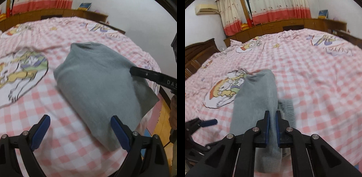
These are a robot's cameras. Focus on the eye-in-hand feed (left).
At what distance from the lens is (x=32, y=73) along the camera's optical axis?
0.18m

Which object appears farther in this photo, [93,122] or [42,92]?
[42,92]

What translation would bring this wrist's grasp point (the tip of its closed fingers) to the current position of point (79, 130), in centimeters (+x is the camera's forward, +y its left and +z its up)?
(0.7, 0.1, -3.3)

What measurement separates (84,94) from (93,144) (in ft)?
0.32

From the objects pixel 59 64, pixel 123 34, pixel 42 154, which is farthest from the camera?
pixel 123 34

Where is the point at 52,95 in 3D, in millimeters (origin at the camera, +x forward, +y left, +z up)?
(162, 75, -15)

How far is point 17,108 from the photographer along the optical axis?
116mm

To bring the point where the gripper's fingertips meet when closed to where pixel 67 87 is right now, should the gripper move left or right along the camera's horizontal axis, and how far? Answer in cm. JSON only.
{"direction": "left", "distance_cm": 2.5}

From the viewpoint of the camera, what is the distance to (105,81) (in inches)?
5.72

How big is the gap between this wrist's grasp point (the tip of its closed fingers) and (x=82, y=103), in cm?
2.0

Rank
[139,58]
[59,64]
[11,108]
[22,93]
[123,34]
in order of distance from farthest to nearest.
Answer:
1. [123,34]
2. [139,58]
3. [59,64]
4. [22,93]
5. [11,108]

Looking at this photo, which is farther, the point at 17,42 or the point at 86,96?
the point at 17,42

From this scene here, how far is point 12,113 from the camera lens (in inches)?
4.12

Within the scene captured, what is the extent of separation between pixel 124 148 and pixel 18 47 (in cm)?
43.8

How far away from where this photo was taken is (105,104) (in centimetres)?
13.0

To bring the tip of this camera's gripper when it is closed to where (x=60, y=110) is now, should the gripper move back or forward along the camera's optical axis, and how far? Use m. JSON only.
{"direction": "forward", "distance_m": 0.021}

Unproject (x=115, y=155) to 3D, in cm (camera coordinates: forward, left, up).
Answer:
(12.5, -6.1, -13.7)

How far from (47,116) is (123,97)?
0.12 metres

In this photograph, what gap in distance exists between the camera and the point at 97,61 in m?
0.16

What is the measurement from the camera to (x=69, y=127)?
13.3 cm

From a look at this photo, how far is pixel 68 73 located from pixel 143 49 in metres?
1.79

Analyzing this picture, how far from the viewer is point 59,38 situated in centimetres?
33.5

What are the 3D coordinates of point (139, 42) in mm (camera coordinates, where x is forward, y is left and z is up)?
(1288, -1057, 939)

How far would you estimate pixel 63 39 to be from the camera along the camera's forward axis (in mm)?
331

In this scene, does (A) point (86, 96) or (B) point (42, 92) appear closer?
(A) point (86, 96)

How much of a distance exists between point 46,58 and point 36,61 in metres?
0.04

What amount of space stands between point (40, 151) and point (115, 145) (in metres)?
0.13
